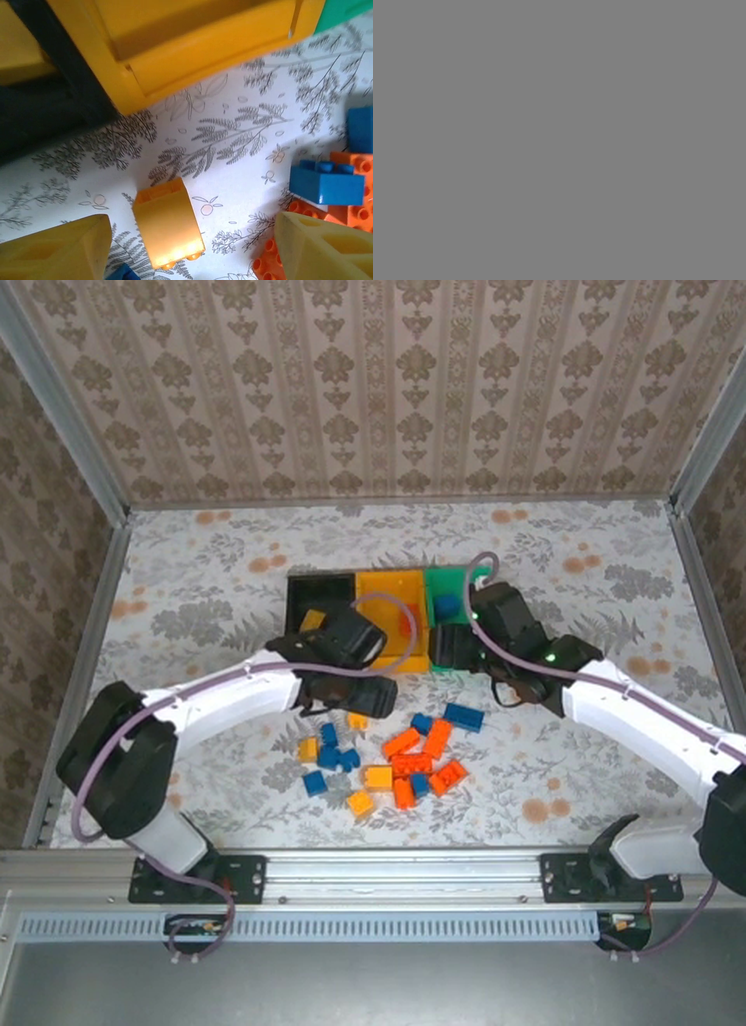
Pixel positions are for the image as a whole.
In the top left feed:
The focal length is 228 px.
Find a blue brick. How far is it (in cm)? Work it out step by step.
Pixel: (326, 182)
Edge pixels: (325, 204), (328, 161)
Apparent size = √((328 − 325)² + (204 − 161)²) = 43 px
Real size ≈ 2.7 cm
Distance from the camera = focal length × real size ÷ apparent size = 228 × 2.7 ÷ 43 = 14.3 cm
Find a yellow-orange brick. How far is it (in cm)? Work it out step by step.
Pixel: (167, 224)
Edge pixels: (154, 186), (179, 260)
Apparent size = √((179 − 154)² + (260 − 186)²) = 78 px
Real size ≈ 4.6 cm
Distance from the camera = focal length × real size ÷ apparent size = 228 × 4.6 ÷ 78 = 13.4 cm
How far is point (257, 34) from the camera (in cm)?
11.8
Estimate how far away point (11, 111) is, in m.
0.101
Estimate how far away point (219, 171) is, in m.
0.160
